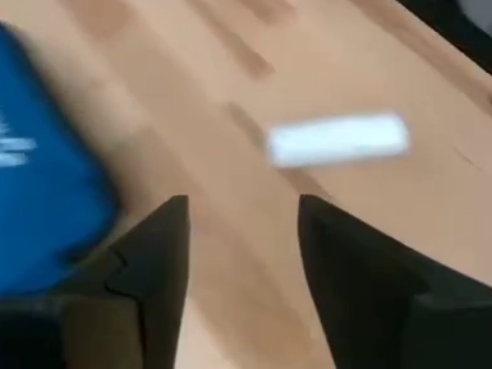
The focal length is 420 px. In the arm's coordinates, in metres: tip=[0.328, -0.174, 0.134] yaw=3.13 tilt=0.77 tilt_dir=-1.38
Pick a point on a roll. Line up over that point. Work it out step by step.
Roll: at (336, 139)
Where the gripper would land: (277, 271)
Gap right in the image ~ 0.040 m
Gap up in the image ~ 0.071 m
Image right, in the arm's axes = (cos(yaw), sin(yaw)) = (cos(3.13), sin(3.13)) = (-1.000, 0.012)
Image up, in the arm's axes = (-sin(yaw), cos(yaw)) = (-0.012, -1.000)
Move = gap right * image right + gap up * image up = 0.040 * (-1.000, 0.012) + 0.071 * (-0.012, -1.000) = (-0.041, -0.071) m
Target = tip + move = (0.328, -0.174) + (-0.041, -0.071) = (0.287, -0.245) m
Length of the move = sqrt((-0.041)**2 + (-0.071)**2) = 0.082 m
Lined up before moving (within 0.02 m)? 0.082 >= 0.02, so no
